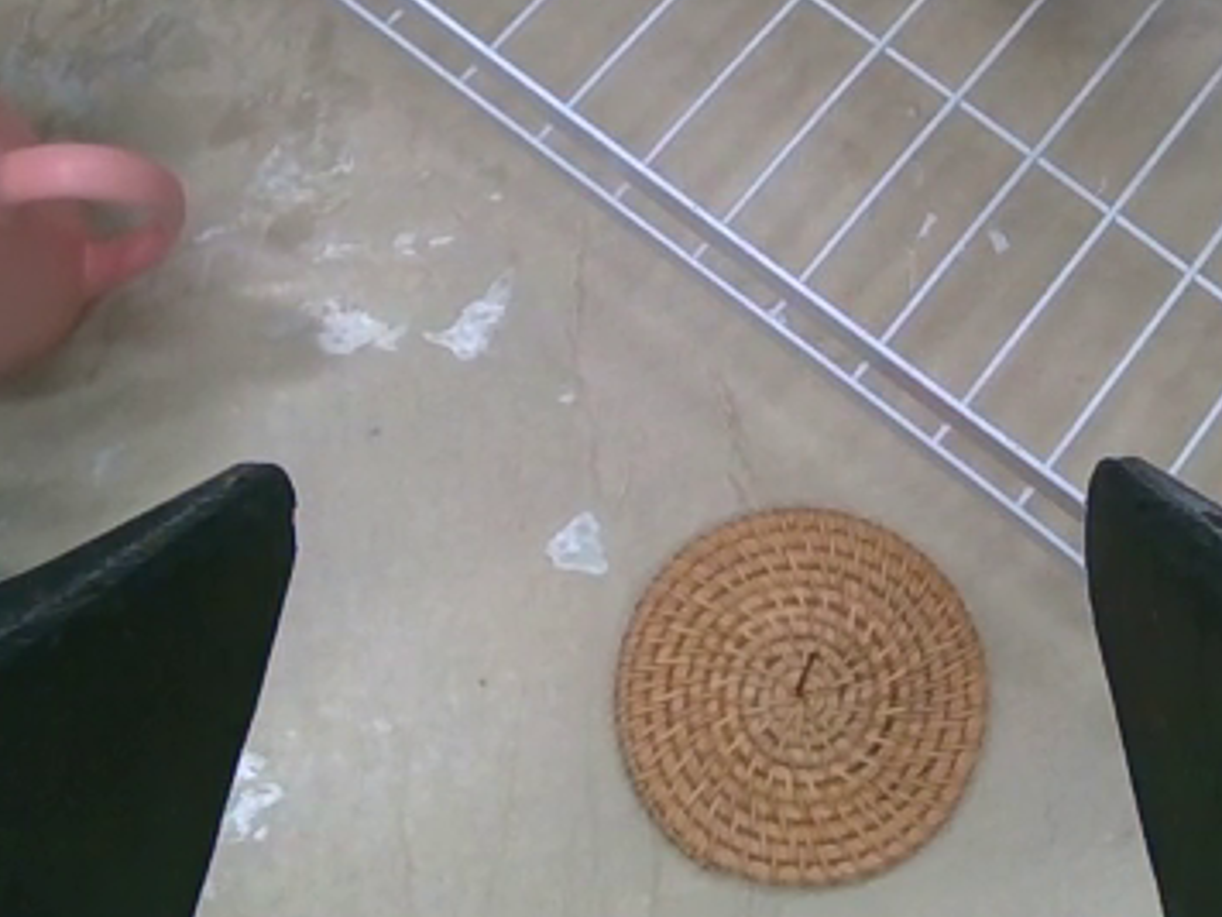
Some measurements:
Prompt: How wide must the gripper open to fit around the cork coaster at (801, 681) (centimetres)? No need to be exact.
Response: 10

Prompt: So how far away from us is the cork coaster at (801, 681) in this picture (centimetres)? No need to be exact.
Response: 36

